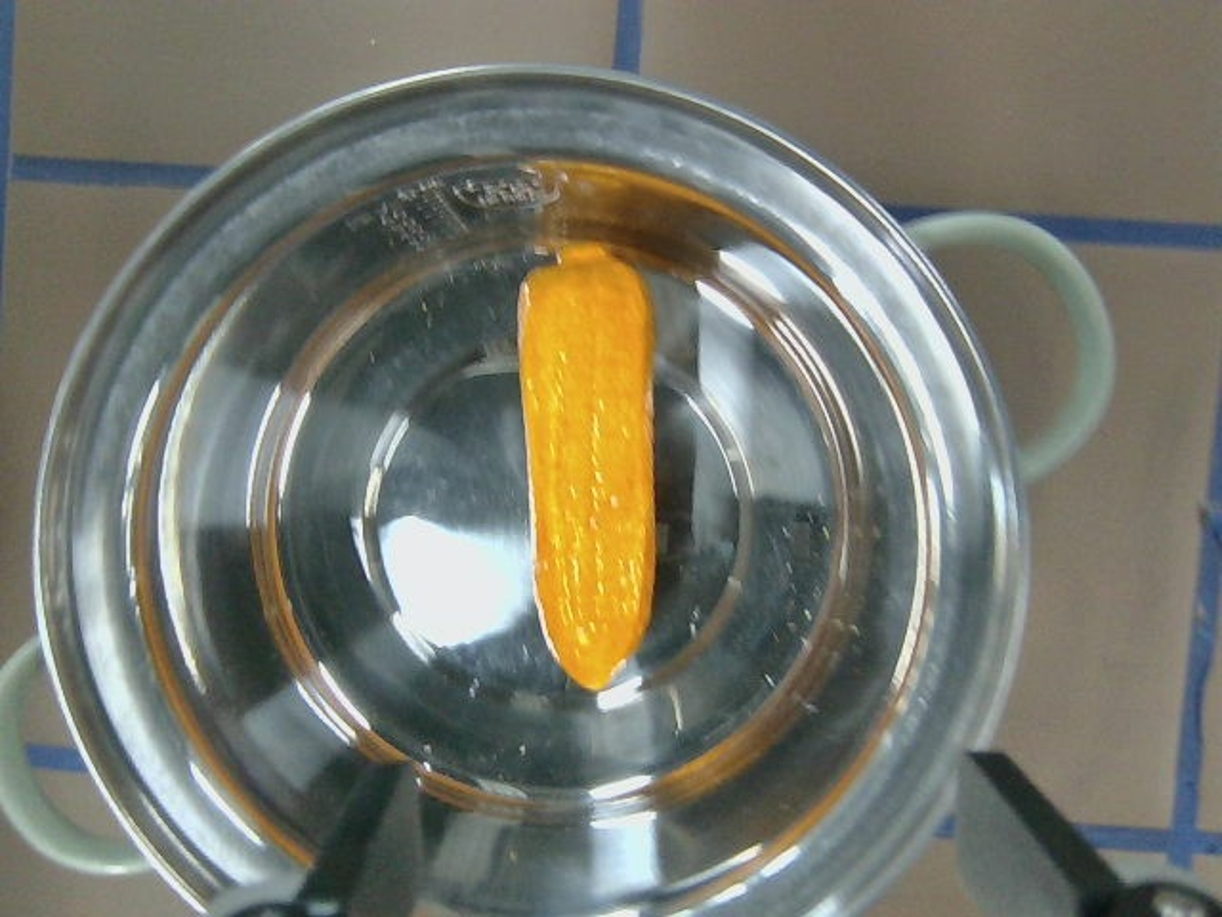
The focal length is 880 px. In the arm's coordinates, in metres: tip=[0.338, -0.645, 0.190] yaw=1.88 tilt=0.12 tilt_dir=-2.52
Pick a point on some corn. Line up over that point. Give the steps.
Corn: at (583, 306)
Spot straight below the gripper: (668, 635)
Gap right in the picture ≈ -0.024 m
Gap up in the picture ≈ 0.105 m
Picture right, in the arm's axes = (cos(yaw), sin(yaw)) = (cos(1.88), sin(1.88)) = (-0.304, 0.953)
Picture up, in the arm's axes = (-sin(yaw), cos(yaw)) = (-0.953, -0.304)
Move = gap right × picture right + gap up × picture up = -0.024 × (-0.304, 0.953) + 0.105 × (-0.953, -0.304) = (-0.093, -0.055) m
Target = tip + move = (0.338, -0.645) + (-0.093, -0.055) = (0.245, -0.700) m
Distance to move = √((-0.093)² + (-0.055)²) = 0.108 m
Lined up before the move (within 0.02 m)? 0.108 ≥ 0.02, so no
